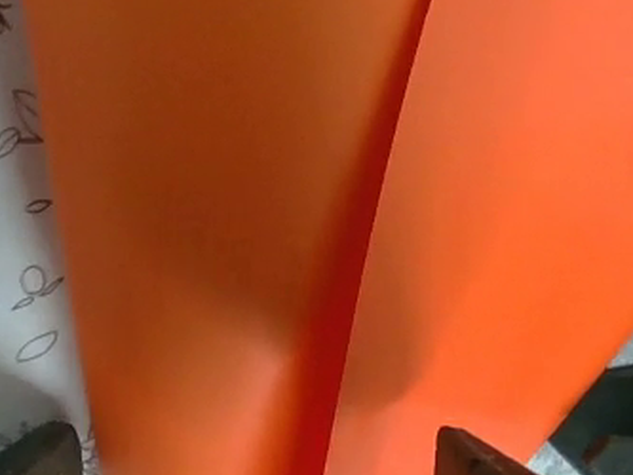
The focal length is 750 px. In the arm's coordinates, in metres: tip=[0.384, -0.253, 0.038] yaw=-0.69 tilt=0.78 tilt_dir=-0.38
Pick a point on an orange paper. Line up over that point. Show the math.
Orange paper: pixel (392, 152)
Where the gripper would land: (228, 419)
Gap right in the image ≈ 0.041 m
Gap up in the image ≈ 0.048 m
Image right, in the arm's axes = (cos(yaw), sin(yaw)) = (cos(-0.69), sin(-0.69)) = (0.771, -0.637)
Image up, in the arm's axes = (-sin(yaw), cos(yaw)) = (0.637, 0.771)
Move = gap right × image right + gap up × image up = 0.041 × (0.771, -0.637) + 0.048 × (0.637, 0.771) = (0.062, 0.011) m
New position = tip + move = (0.384, -0.253) + (0.062, 0.011) = (0.446, -0.242) m
Length of the move = √(0.062² + 0.011²) = 0.063 m
Lined up before moving (within 0.02 m)? 0.063 ≥ 0.02, so no
